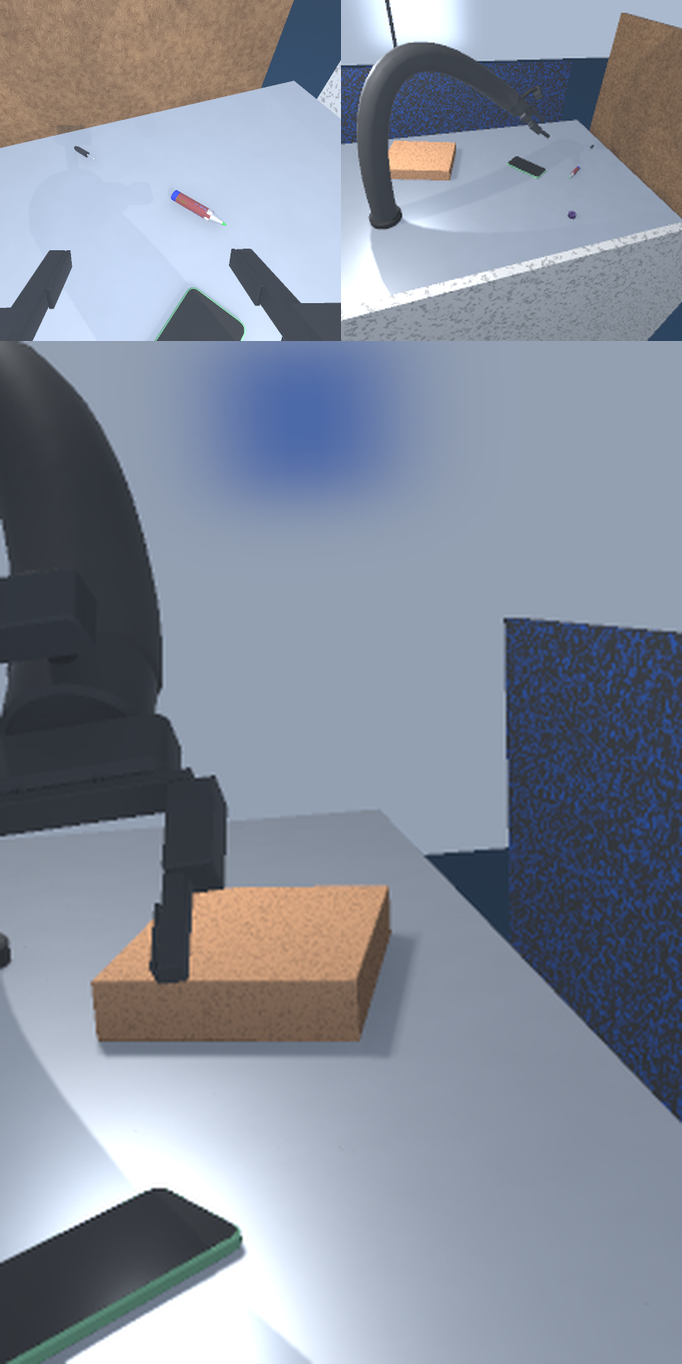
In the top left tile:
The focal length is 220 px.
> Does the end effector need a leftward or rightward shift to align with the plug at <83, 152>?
left
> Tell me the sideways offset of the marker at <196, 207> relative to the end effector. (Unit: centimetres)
7.5 cm right
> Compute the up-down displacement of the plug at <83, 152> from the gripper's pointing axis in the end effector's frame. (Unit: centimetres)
2.1 cm up
